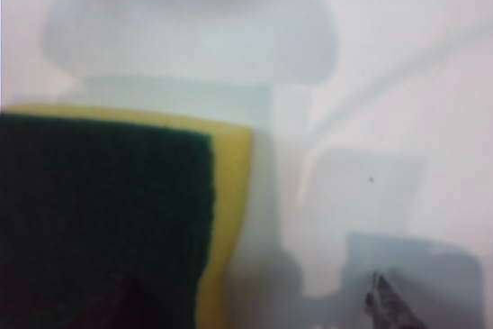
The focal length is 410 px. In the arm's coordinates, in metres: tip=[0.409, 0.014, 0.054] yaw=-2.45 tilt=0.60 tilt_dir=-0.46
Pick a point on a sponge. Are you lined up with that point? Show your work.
Sponge: pixel (129, 196)
Going straight down, the gripper lands at: (279, 252)
Error right in the image ≈ -0.027 m
Error up in the image ≈ 0.020 m
Image right, in the arm's axes = (cos(yaw), sin(yaw)) = (cos(-2.45), sin(-2.45)) = (-0.770, -0.638)
Image up, in the arm's axes = (-sin(yaw), cos(yaw)) = (0.638, -0.770)
Move = error right × image right + error up × image up = -0.027 × (-0.770, -0.638) + 0.020 × (0.638, -0.770) = (0.034, 0.002) m
New position = tip + move = (0.409, 0.014) + (0.034, 0.002) = (0.443, 0.016) m
Length of the move = √(0.034² + 0.002²) = 0.034 m
Lined up (within 0.02 m)? 0.034 ≥ 0.02, so no
